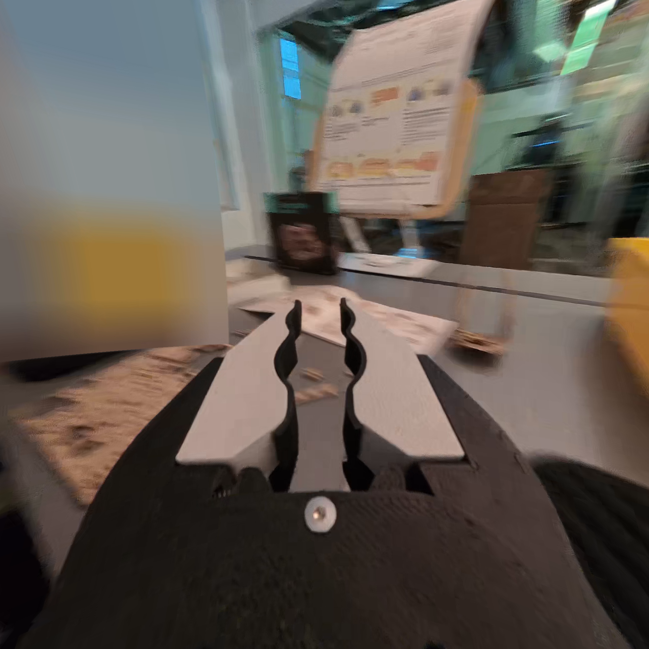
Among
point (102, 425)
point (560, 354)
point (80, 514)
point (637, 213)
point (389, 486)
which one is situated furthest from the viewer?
point (637, 213)

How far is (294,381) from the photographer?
28.4 centimetres

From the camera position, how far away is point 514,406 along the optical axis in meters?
0.237

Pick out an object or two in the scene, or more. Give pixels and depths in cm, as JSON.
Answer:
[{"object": "wooden sheet", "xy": [105, 404], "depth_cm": 26.2}]

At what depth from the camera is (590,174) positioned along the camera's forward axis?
3778 millimetres

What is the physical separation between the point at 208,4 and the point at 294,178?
175.8 centimetres

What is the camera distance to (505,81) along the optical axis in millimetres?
4964

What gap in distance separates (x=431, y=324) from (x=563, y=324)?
0.557ft

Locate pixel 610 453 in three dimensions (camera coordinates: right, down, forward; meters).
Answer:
(0.202, 0.091, 0.192)

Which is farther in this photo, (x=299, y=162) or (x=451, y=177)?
(x=299, y=162)

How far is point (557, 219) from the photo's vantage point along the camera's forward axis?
14.817 ft

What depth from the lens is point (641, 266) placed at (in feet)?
0.928

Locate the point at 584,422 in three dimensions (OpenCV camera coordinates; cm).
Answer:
(20.8, 7.8, 21.8)

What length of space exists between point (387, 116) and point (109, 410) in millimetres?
650

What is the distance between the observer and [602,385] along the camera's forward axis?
0.837 feet

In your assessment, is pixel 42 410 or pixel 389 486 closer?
pixel 389 486

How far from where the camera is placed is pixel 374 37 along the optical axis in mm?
583

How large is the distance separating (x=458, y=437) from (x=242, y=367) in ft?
0.215
